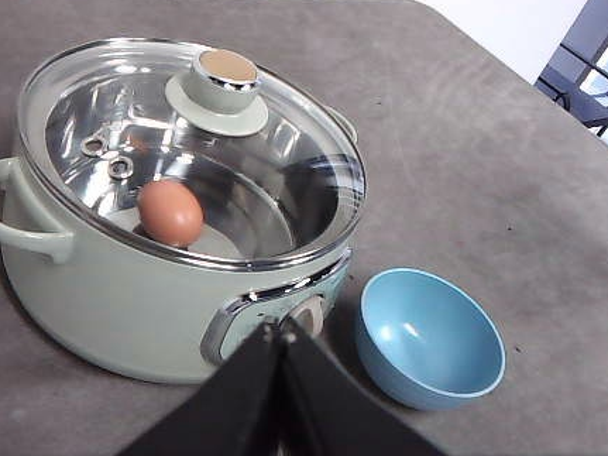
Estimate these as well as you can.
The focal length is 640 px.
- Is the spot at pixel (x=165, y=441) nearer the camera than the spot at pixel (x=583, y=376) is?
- Yes.
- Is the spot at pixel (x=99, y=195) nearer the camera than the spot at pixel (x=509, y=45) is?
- Yes.
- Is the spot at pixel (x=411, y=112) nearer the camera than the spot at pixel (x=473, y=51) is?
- Yes.
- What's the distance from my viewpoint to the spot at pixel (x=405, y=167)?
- 30.2 inches.
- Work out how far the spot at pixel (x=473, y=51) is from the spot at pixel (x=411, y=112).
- 12.9 inches.
